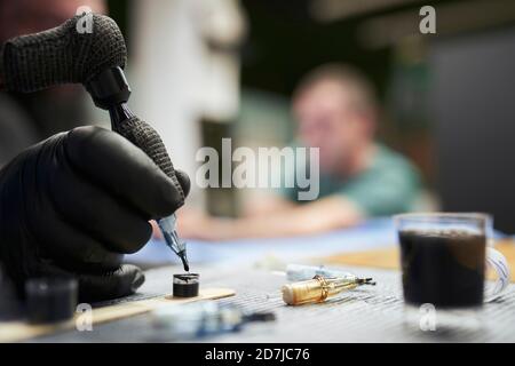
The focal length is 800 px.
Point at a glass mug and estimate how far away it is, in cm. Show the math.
Pixel: (449, 260)
Endpoints: (394, 221), (504, 288)
Size in the image = sqrt((504 - 394)**2 + (288 - 221)**2) = 129 px
True size ~ 9.0 cm
Distance from the camera = focal length * true size / size in the image = 800 * 9.0 / 129 = 55.8 cm
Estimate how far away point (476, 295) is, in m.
0.554
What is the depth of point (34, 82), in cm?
56.1
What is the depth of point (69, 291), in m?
0.545
